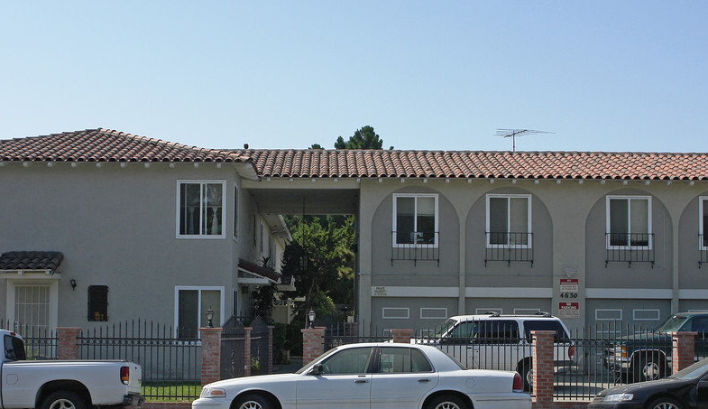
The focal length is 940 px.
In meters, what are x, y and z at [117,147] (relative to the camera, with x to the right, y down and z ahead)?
(-6.49, -1.56, 25.83)

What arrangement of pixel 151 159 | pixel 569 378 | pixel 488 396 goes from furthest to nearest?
pixel 151 159 → pixel 569 378 → pixel 488 396

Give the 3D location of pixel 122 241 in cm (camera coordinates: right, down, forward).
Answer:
(-614, 98, 2482)

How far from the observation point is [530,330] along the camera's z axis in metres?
21.9

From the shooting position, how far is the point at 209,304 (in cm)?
2463

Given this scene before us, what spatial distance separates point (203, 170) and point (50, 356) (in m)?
6.86

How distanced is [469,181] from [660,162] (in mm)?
6543

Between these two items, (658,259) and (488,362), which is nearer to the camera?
(488,362)

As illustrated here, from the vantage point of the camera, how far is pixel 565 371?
68.2 feet

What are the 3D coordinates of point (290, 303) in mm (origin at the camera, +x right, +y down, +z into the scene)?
(-2717, 4271, 40400)

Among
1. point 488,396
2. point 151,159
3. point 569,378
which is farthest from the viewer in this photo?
point 151,159

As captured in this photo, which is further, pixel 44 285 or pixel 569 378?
pixel 44 285

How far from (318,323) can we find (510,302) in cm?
1165

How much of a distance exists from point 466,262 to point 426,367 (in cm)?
1306

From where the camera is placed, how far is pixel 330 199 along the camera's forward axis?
101ft

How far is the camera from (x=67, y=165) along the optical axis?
24754mm

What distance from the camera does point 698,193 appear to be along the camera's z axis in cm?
2775

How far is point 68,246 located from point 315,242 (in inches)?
739

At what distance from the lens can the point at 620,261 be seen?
27463 mm

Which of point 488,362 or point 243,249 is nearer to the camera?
point 488,362

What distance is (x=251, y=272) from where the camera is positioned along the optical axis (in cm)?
2677

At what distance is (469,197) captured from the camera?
1075 inches

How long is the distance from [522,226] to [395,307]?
14.4ft
